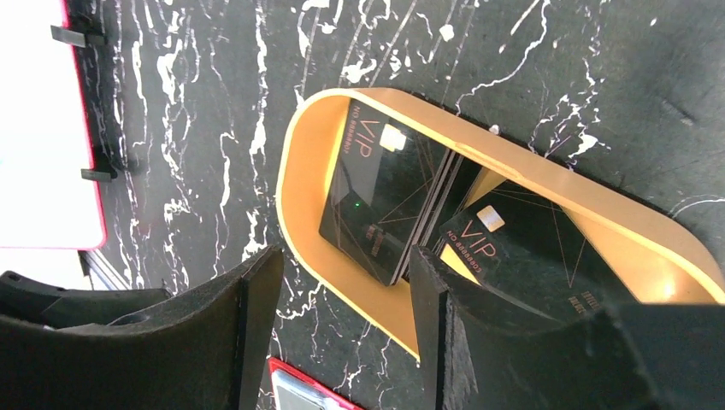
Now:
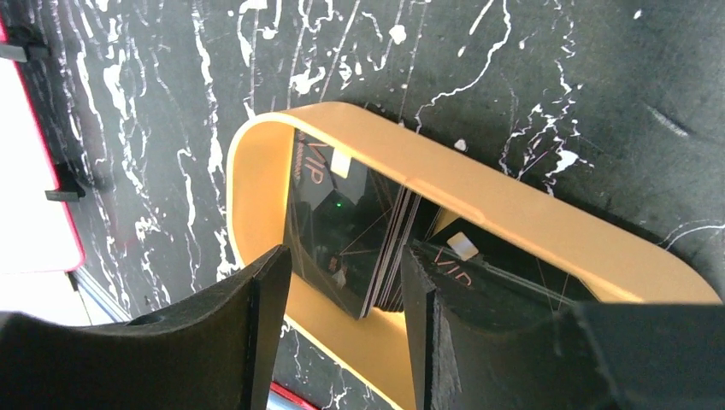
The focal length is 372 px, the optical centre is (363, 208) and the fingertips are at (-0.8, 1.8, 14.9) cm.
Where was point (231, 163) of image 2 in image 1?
[289, 136]
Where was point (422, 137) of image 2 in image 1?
[462, 119]
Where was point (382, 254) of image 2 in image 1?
[418, 222]
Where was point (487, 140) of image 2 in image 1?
[519, 125]
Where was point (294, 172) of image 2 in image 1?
[344, 146]
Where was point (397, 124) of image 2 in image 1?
[440, 108]
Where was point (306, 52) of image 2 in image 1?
[361, 46]
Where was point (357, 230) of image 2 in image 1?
[397, 200]
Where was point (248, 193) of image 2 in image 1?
[297, 166]
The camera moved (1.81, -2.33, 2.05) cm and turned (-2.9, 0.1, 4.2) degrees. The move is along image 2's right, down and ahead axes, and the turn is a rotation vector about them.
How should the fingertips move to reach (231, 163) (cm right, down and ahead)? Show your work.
Match in image 1: (289, 136)
Lens distortion: small
With the camera's turn undone = (289, 136) rotated by (2.9, -0.1, -4.2) degrees = (282, 122)
Parallax in x = 282 - 231 = 51 px
Pixels from centre = 282 - 363 = -81 px
Depth = (focal length * move right - pixels from centre * move ahead) / parallax = (372 * 1.81 - (-81) * 2.05) / 51 = (673.32 - (-166.05)) / 51 = 839.37 / 51 = 16.5 cm
Right of the camera = (x - centre x) * depth / focal length = (231 - 363) * 16.5 / 372 = -5.9 cm
Down from the camera = (y - centre y) * depth / focal length = (163 - 208) * 16.5 / 372 = -2.0 cm
Offset = (right, down, depth) - fingertips = (-5.9, -2.0, 16.5) - (-0.8, 1.8, 14.9) = (-5.1, -3.8, 1.6) cm
Would closing now pinch that exact spot? no
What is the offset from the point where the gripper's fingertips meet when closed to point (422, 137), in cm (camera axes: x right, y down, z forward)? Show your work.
Match in image 1: (462, 119)
Lens distortion: small
With the camera's turn undone = (462, 119) rotated by (2.9, -0.1, -4.2) degrees = (455, 92)
Parallax in y = 92 - 137 = -45 px
Pixels from centre = 92 - 208 = -116 px
Depth = (focal length * move down - pixels from centre * move ahead) / parallax = (372 * (-2.33) - (-116) * 2.05) / (-45) = (-866.76 - (-237.8)) / (-45) = -628.96 / (-45) = 14.0 cm
Right of the camera = (x - centre x) * depth / focal length = (422 - 363) * 14.0 / 372 = 2.2 cm
Down from the camera = (y - centre y) * depth / focal length = (137 - 208) * 14.0 / 372 = -2.7 cm
Offset = (right, down, depth) - fingertips = (2.2, -2.7, 14.0) - (-0.8, 1.8, 14.9) = (3.0, -4.5, -0.9) cm
Would closing now pinch that exact spot? no
